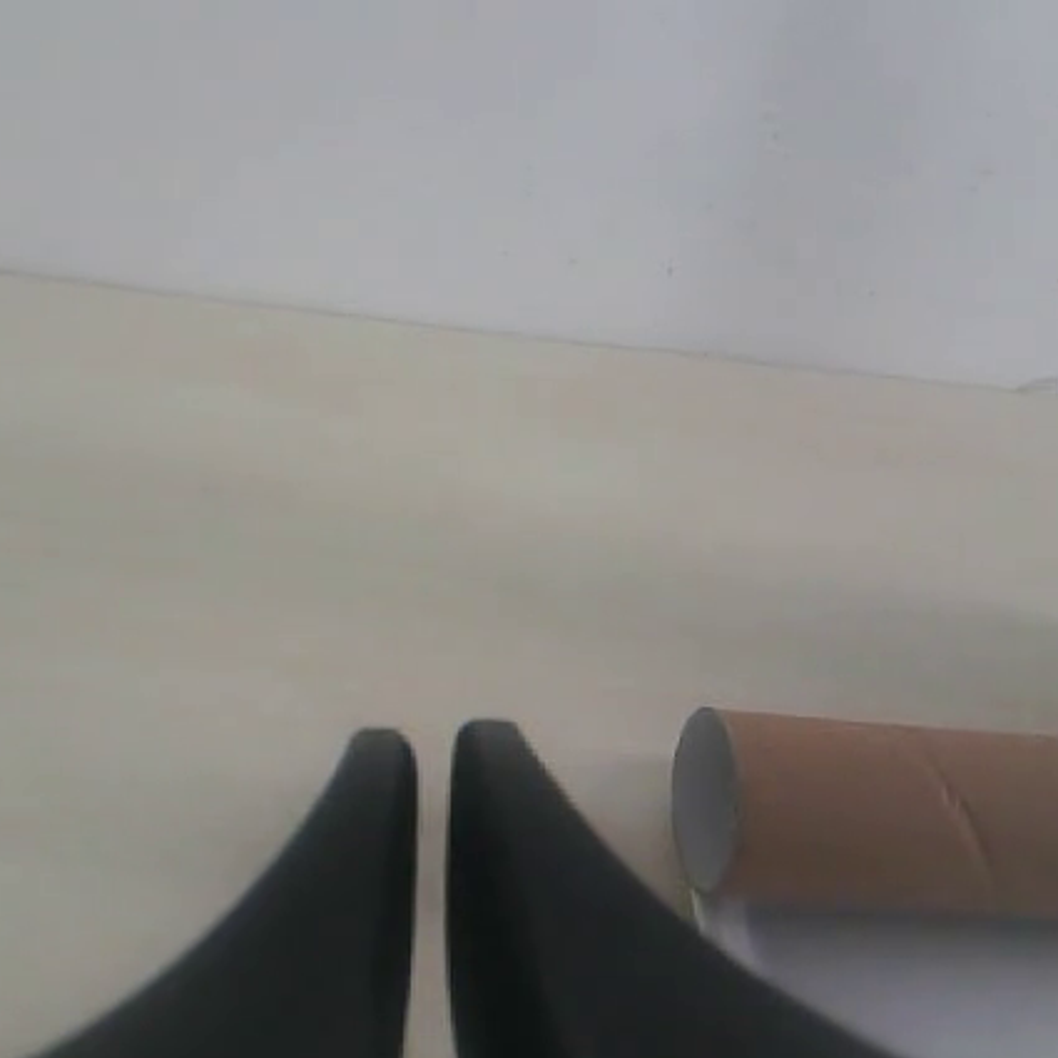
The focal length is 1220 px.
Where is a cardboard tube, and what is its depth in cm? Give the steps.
Position in the image: (800, 810)
Edge pixels: (949, 912), (961, 733)
Size in the image = √((961 - 949)² + (912 - 733)²) = 179 px
Physical size ≈ 4.8 cm
Distance from the camera = focal length × physical size / size in the image = 1220 × 4.8 / 179 = 32.7 cm
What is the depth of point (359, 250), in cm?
64.2
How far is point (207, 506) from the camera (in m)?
0.497
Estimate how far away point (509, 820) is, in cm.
9.6
